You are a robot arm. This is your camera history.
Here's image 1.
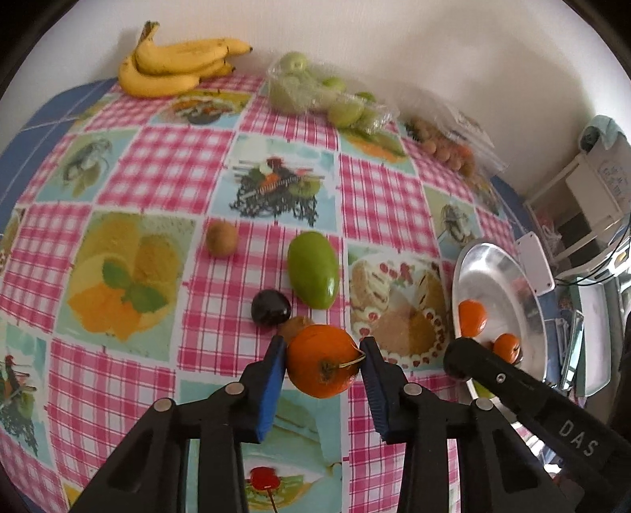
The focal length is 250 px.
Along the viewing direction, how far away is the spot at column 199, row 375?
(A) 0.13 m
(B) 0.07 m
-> (A) 0.13 m
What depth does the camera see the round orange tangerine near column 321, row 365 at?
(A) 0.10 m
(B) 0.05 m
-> (A) 0.10 m
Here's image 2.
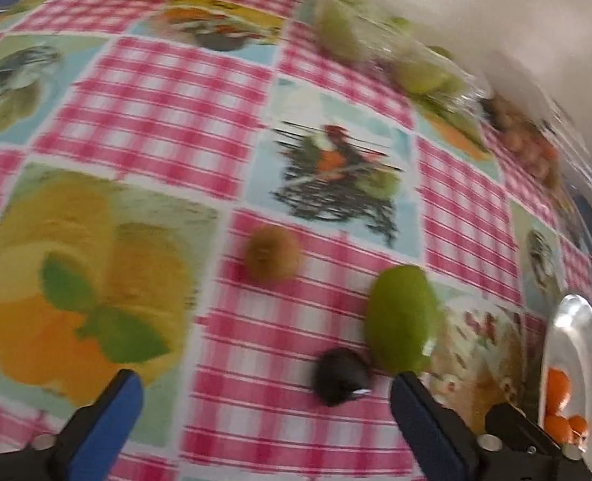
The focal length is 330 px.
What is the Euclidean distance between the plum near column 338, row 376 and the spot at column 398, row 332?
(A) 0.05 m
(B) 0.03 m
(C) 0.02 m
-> (B) 0.03 m
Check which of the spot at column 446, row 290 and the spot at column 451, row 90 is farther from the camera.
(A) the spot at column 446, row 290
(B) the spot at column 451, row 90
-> (B) the spot at column 451, row 90
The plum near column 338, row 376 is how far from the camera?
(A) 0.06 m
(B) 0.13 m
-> (B) 0.13 m
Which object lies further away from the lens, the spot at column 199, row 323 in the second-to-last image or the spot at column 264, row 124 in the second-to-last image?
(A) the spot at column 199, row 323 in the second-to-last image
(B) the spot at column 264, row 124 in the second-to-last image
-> (B) the spot at column 264, row 124 in the second-to-last image
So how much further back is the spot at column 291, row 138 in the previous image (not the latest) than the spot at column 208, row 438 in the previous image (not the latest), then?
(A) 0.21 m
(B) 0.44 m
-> (A) 0.21 m
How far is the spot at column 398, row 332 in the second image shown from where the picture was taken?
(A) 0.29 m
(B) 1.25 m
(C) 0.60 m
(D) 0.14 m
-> (D) 0.14 m
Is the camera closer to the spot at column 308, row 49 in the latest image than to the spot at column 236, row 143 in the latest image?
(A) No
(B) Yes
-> (A) No
